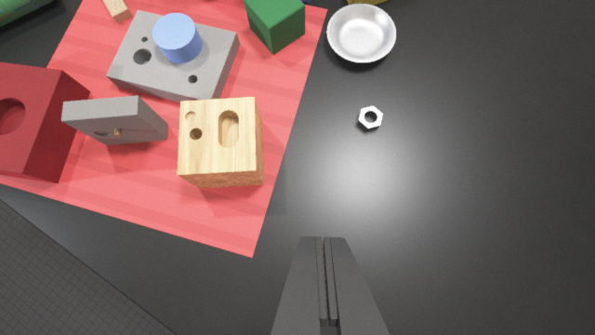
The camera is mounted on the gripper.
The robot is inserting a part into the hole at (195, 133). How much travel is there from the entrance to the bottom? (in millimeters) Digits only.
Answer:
20
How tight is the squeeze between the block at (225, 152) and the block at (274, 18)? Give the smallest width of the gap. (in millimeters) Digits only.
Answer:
94
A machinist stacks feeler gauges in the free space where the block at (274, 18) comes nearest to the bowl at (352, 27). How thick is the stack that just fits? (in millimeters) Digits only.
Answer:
28
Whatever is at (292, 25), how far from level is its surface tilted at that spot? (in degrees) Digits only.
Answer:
90
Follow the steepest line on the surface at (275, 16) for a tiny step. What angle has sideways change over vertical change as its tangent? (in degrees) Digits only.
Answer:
89
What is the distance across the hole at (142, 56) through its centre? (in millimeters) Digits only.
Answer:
23
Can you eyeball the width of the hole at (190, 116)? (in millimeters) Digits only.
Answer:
12
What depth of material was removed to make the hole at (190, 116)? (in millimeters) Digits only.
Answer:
3
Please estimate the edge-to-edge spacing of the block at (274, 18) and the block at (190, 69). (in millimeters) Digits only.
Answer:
24
